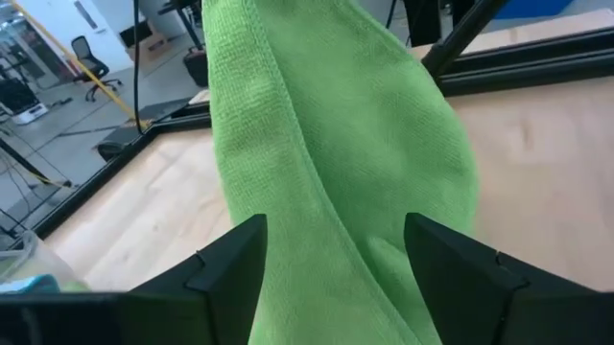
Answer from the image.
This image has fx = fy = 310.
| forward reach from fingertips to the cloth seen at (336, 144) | 6.4 cm. |
